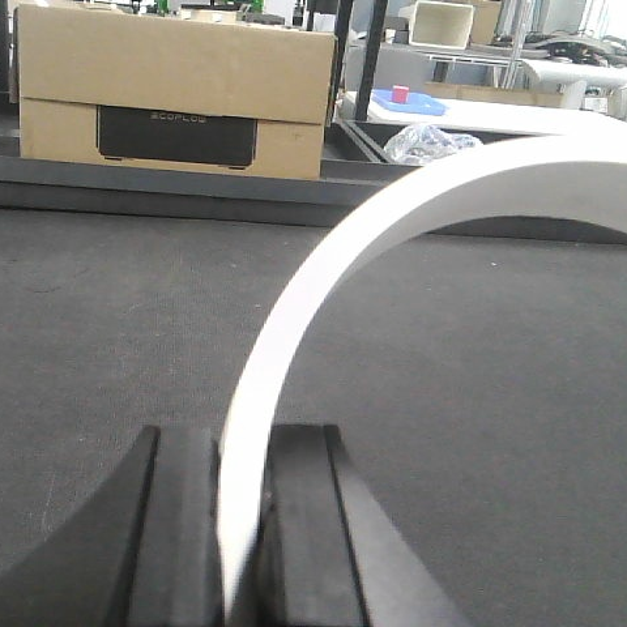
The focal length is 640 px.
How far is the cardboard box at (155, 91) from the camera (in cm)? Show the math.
True span ≈ 46.0 cm
Endpoints: (19, 79), (327, 106)
Apparent span = sqrt((327 - 19)^2 + (106 - 79)^2) = 309 px
Distance from the camera = focal length * true span / apparent span = 640 * 46.0 / 309 = 95.3 cm
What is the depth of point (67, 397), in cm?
59.6
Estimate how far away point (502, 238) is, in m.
1.071
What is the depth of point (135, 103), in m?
0.966
